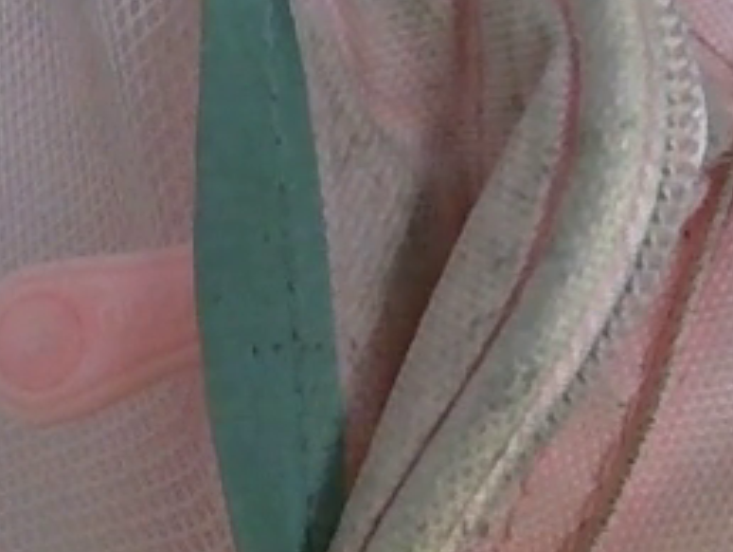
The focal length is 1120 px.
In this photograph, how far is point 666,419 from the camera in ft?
0.307

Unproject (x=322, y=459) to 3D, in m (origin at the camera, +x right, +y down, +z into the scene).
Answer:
(-0.003, 0.014, 0.084)

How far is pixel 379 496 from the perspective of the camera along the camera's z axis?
78mm

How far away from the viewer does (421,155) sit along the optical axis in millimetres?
94

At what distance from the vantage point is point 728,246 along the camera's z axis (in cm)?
9.5

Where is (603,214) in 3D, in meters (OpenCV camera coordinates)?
(0.016, -0.004, 0.078)

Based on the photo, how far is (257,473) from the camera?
0.085 m

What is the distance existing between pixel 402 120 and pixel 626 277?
26 mm

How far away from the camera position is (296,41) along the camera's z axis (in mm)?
97

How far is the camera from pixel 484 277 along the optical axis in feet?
0.266

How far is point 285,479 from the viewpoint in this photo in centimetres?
8.4

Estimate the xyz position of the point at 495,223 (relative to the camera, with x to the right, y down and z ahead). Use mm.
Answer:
(9, -4, 82)

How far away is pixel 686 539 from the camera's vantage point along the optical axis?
3.58 inches
